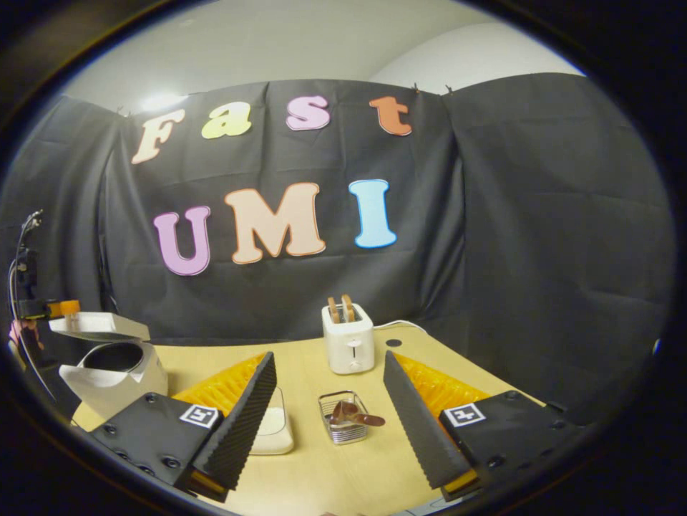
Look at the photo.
(1) How far into the scene is the spot at (182, 379), counting from the camera in cm? Answer in JSON.
Solution: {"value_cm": 45.7}
(2) The spot at (229, 269) and the spot at (479, 396): which is further from the camera? Answer in JSON.
Solution: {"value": "spot at (229, 269)"}
(3) Guess how far the spot at (368, 295) is from the lens. Measure in cm. Answer in JSON.
Solution: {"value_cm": 87.2}
(4) How far does the spot at (237, 102) lie from the point of view of this shot in cm? Answer in JSON.
Solution: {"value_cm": 75.7}
(5) Work out how far the spot at (303, 138) is from the camera's viewpoint. Measure in cm. Answer in JSON.
Solution: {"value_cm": 84.8}
(6) How far off is the spot at (376, 161) from whoever took this picture in cm? Answer in JSON.
Solution: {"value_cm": 91.1}
